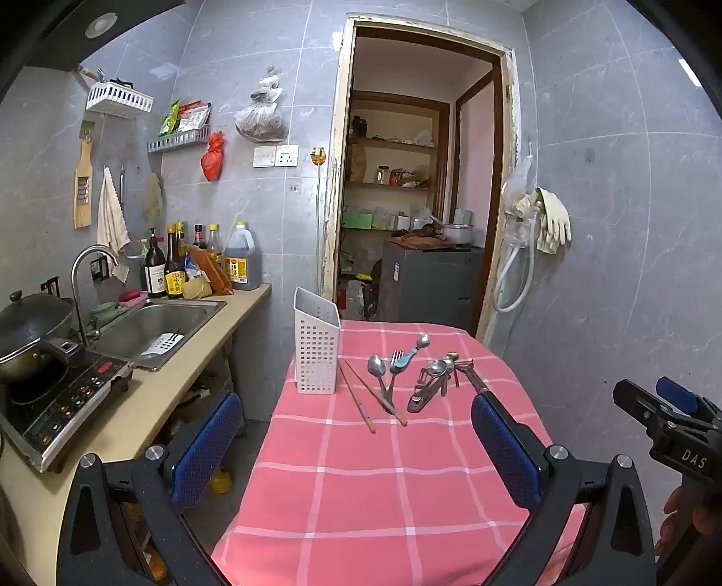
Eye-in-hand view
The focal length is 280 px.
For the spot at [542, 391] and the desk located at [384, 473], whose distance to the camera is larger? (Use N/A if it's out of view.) The spot at [542, 391] is farther.
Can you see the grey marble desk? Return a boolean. false
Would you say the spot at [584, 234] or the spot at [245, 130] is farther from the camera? It's the spot at [245, 130].
